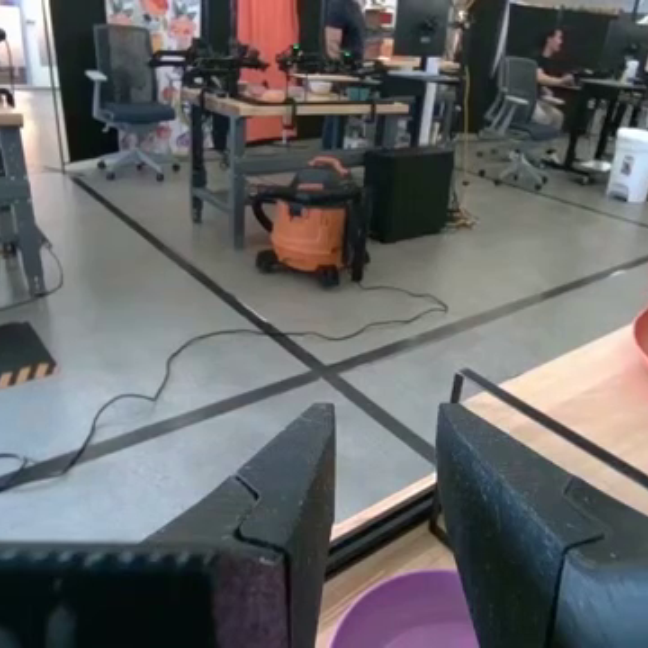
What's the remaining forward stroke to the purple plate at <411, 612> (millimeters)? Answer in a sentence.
The purple plate at <411, 612> lies ahead of the gripper tips, along the gripper axis, by 256 millimeters.
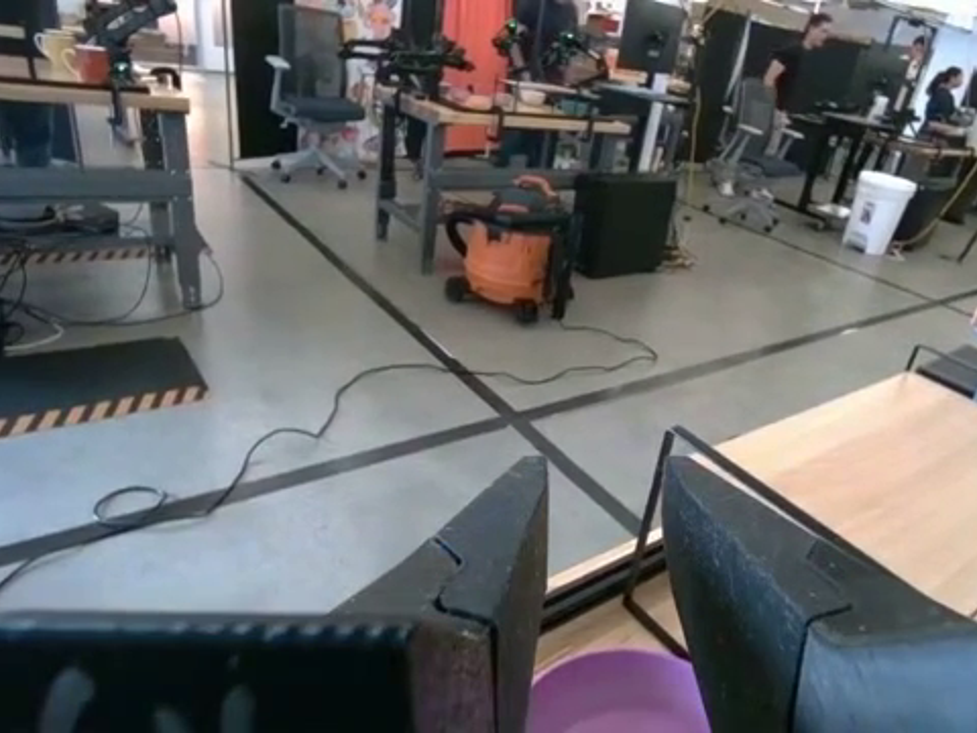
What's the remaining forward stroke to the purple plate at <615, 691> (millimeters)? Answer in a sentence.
The purple plate at <615, 691> lies ahead of the gripper tips, along the gripper axis, by 262 millimeters.
